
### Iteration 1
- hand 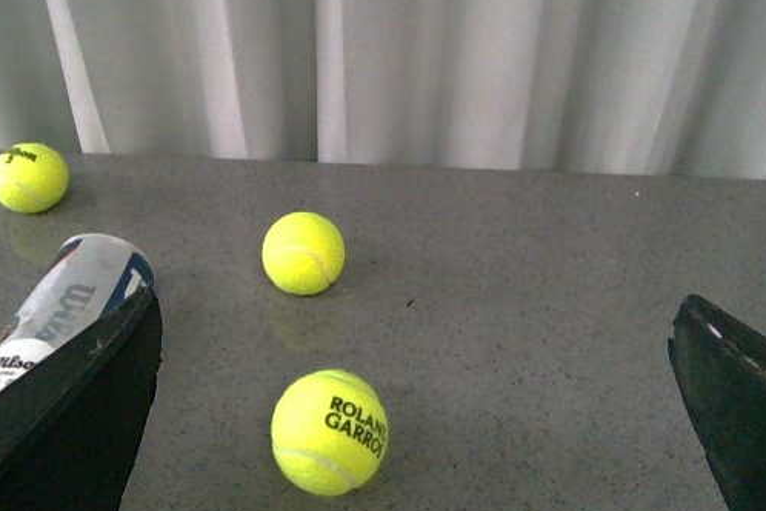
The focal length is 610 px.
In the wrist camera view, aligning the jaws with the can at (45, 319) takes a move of 0.206 metres to the left and 0.206 metres down.

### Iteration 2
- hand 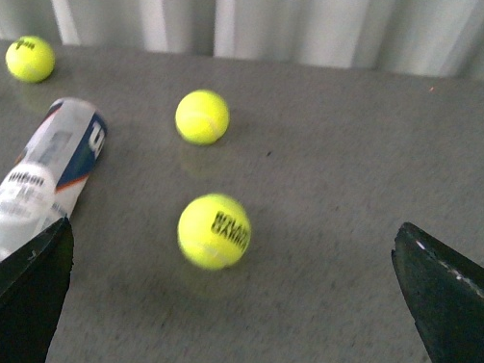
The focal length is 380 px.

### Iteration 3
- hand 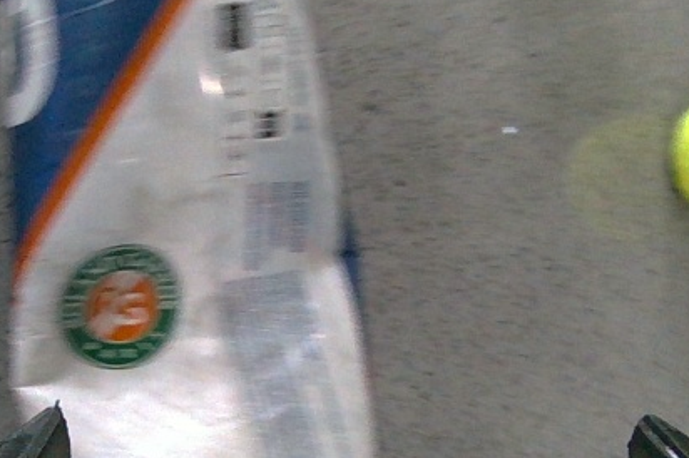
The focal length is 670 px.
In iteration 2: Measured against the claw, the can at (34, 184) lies left.
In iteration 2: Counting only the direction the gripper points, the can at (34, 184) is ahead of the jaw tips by 0.215 metres.
